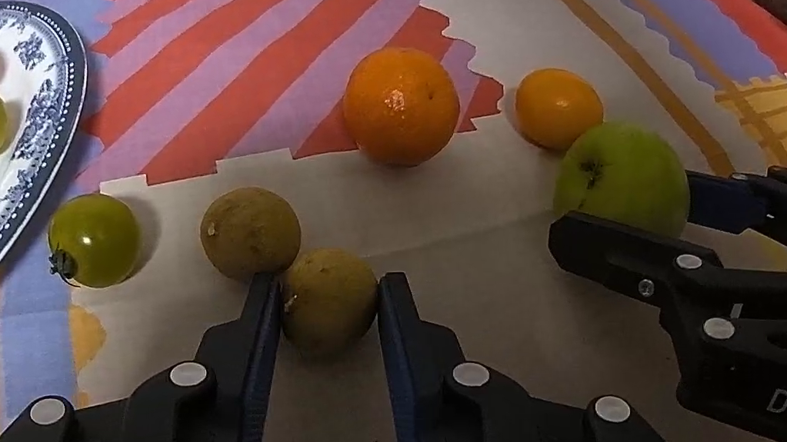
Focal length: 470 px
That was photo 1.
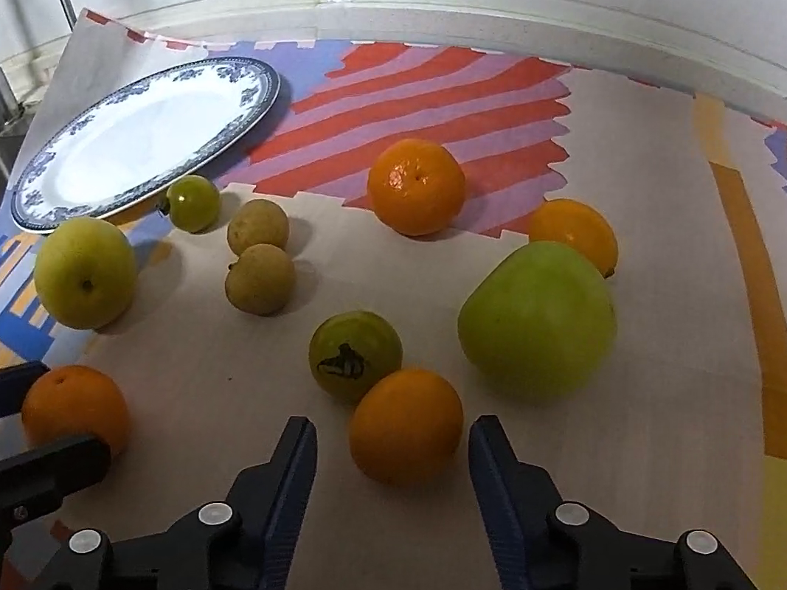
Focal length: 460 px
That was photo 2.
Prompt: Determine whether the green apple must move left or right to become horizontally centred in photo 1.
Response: left

